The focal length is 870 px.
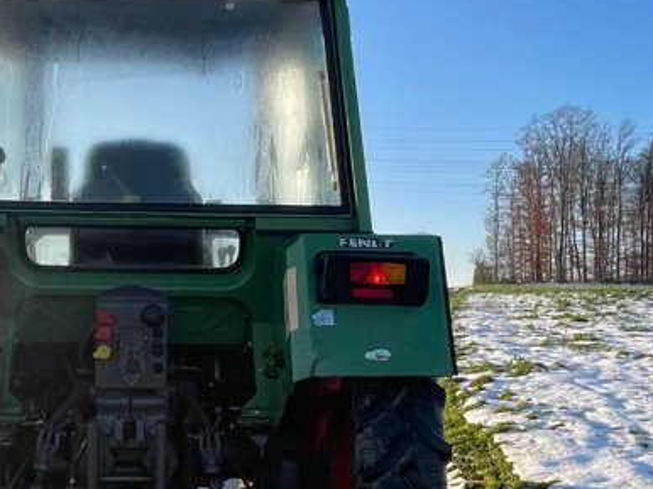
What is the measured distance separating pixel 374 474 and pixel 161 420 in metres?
0.65

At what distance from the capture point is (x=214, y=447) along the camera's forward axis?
2.60 m

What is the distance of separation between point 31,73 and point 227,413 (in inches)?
56.1

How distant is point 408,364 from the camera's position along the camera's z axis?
2.50 m

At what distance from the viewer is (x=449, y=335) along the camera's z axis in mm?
2600

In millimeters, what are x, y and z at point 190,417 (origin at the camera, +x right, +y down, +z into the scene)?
(-442, 563, 2779)

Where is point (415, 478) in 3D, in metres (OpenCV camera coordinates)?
(0.25, 0.66, 2.47)

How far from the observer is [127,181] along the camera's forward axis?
3.02m

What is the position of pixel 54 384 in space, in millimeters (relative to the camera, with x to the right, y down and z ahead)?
(-998, 514, 3075)

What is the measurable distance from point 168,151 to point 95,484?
125 cm

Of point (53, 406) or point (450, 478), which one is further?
point (450, 478)

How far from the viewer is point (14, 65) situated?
10.1 ft

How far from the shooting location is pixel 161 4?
10.2ft

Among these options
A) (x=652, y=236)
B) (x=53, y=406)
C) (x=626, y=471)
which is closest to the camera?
(x=53, y=406)

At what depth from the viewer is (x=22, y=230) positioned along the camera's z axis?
2.82 m

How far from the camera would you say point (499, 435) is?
6.41 meters

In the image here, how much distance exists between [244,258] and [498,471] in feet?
10.5

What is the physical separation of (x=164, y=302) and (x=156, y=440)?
432 millimetres

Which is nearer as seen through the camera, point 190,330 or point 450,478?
point 190,330

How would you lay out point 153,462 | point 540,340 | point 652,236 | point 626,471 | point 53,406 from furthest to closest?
point 652,236 → point 540,340 → point 626,471 → point 53,406 → point 153,462

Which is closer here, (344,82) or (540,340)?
(344,82)

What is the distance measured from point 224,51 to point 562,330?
11.6 meters

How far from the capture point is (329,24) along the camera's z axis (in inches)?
125
